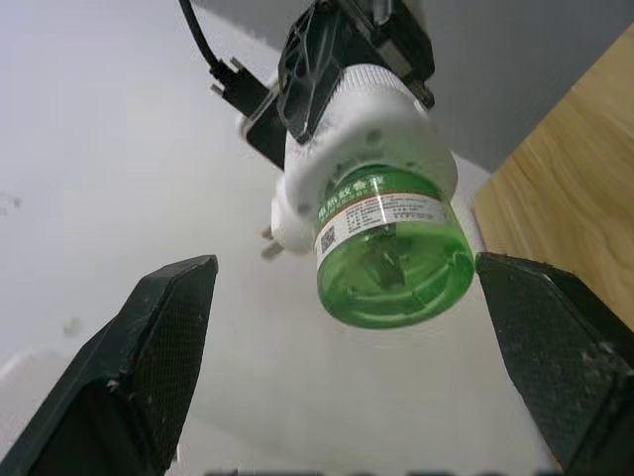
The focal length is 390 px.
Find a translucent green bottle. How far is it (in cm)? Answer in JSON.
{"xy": [394, 258], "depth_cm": 10.5}
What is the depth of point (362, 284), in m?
0.110
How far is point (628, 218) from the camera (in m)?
0.356
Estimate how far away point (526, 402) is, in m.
0.080
